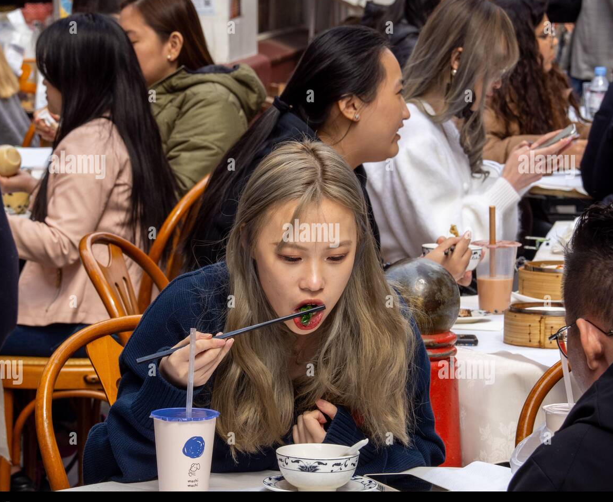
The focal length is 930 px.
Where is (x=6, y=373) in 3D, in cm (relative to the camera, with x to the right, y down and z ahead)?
(-98, 40, 303)

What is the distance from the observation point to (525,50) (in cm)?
507

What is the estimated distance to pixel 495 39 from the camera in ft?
12.0

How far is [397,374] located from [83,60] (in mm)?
1940

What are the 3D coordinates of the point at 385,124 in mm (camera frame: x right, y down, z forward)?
(250, -404, 2949)

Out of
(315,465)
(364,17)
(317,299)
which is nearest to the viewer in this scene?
(315,465)

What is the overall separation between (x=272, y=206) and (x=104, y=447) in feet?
1.77

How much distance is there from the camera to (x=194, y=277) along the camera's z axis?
184 centimetres

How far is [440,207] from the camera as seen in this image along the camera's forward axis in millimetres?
3540

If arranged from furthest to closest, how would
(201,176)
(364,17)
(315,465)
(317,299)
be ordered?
(364,17) > (201,176) > (317,299) > (315,465)

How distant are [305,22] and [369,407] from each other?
10951 mm

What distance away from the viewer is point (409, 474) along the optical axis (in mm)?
1568

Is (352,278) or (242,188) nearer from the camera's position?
(352,278)

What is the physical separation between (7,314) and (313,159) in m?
0.99

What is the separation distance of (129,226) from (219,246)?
0.62m

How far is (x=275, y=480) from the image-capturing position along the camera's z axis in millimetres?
1498

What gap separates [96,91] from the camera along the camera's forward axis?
3242mm

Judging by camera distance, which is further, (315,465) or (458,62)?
(458,62)

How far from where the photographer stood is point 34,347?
309 centimetres

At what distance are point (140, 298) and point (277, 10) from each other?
8.62 metres

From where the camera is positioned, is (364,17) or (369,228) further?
(364,17)

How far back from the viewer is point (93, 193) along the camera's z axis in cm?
310

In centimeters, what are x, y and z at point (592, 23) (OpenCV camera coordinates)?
(236, -188, 764)
